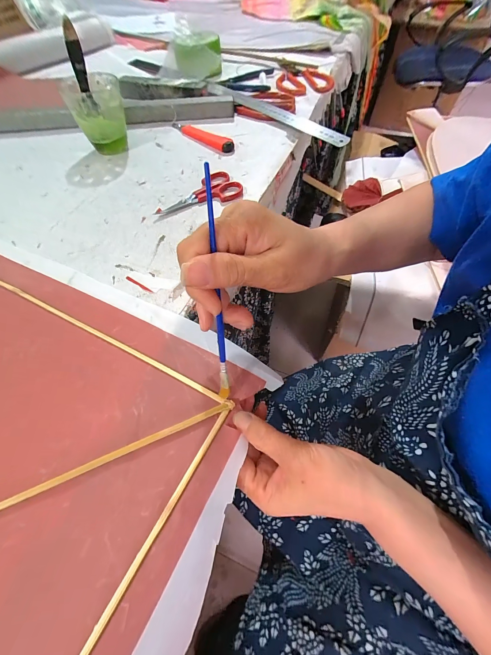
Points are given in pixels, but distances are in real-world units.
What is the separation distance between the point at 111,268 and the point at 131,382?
5.83 inches

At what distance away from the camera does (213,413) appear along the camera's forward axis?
222 mm

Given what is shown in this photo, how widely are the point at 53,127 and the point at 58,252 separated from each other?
1.142 ft

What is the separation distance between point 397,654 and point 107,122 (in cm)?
76.6

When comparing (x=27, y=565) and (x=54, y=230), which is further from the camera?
(x=54, y=230)

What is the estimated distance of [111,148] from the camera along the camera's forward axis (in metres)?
0.45

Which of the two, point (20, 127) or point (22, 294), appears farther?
point (20, 127)

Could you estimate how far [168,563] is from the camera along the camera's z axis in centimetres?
18.3

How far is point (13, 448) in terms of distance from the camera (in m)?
0.21

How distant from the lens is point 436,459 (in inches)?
10.00

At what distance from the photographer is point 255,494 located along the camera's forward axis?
0.21 m

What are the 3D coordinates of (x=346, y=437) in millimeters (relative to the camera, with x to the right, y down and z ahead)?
(137, 149, 372)

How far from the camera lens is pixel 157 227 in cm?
34.9

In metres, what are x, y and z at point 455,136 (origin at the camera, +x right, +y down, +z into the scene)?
(0.592, -0.537, 0.774)

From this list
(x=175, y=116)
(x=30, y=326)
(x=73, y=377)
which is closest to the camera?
(x=73, y=377)

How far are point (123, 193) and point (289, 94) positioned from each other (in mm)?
386

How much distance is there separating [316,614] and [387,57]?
2658 mm

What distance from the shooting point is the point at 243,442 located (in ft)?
0.71

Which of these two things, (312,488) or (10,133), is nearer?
(312,488)

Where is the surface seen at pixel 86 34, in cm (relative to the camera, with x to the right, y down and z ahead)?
(-43.7, -80.6, 75.6)

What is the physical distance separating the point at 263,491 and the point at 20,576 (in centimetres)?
16.7

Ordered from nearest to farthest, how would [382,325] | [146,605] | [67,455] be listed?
[146,605], [67,455], [382,325]

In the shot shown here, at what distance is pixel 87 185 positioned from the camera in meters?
0.41
